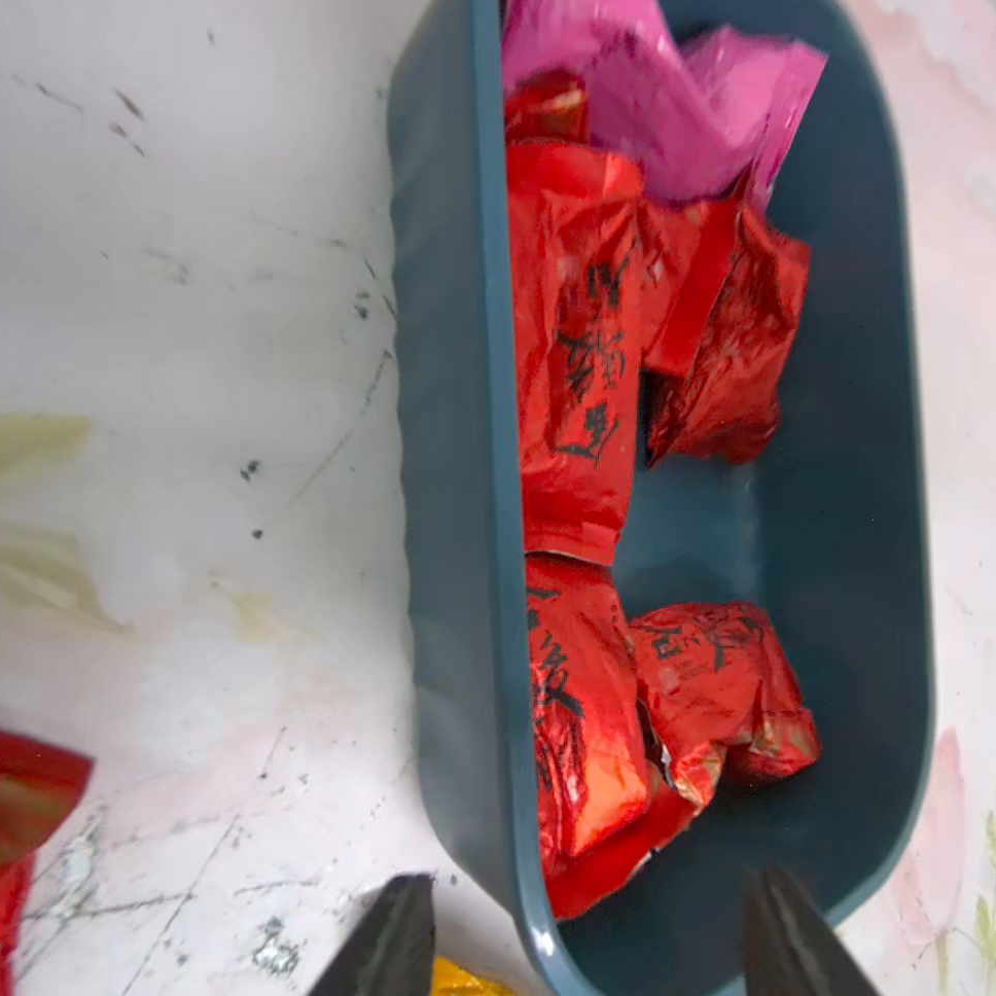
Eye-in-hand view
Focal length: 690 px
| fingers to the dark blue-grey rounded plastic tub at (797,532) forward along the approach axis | 15.7 centimetres |
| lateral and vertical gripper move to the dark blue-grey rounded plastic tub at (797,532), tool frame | right 7.5 centimetres, down 2.8 centimetres |
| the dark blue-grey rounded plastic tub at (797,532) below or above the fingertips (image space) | above |
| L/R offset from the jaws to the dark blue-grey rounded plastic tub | right 7.5 centimetres |
